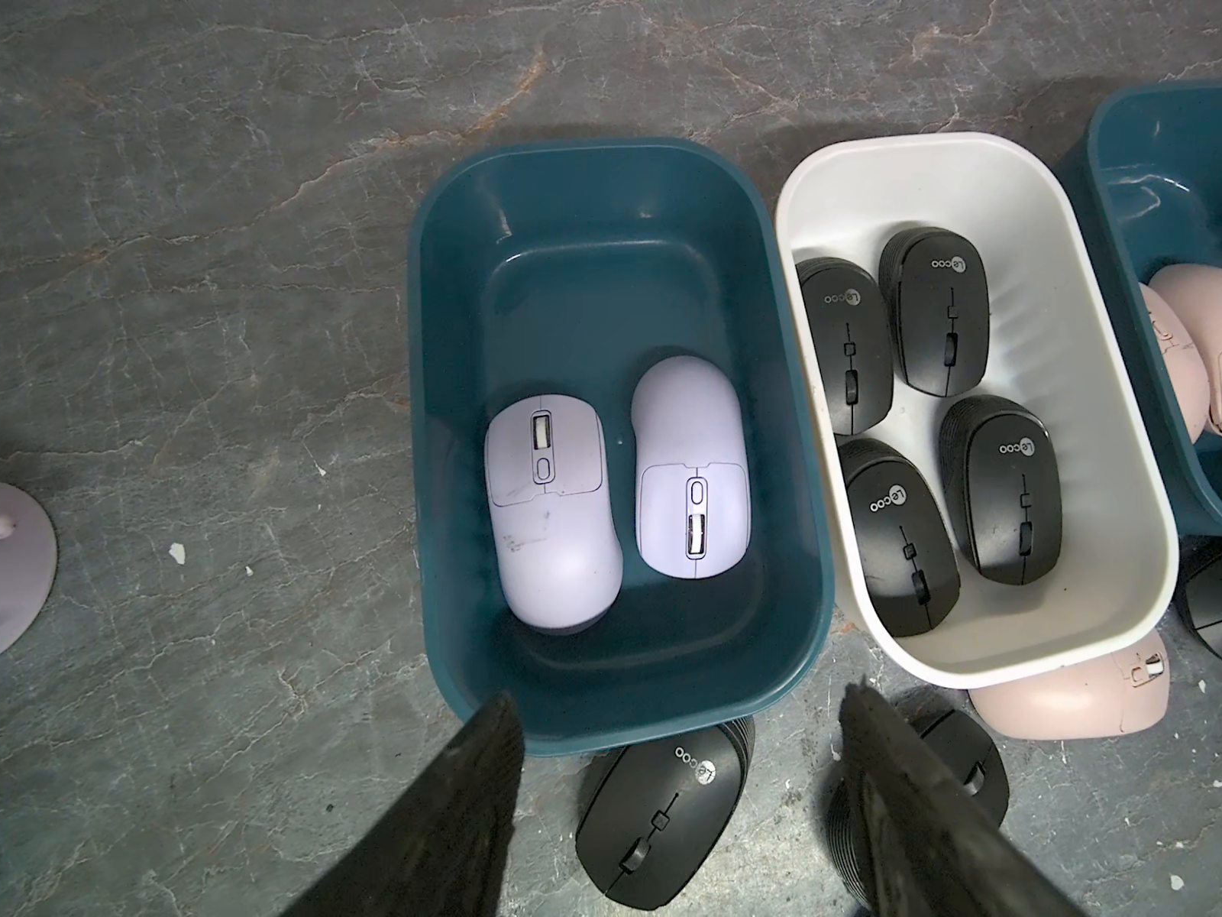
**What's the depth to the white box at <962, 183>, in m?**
0.293 meters

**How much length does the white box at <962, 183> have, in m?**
0.251 meters

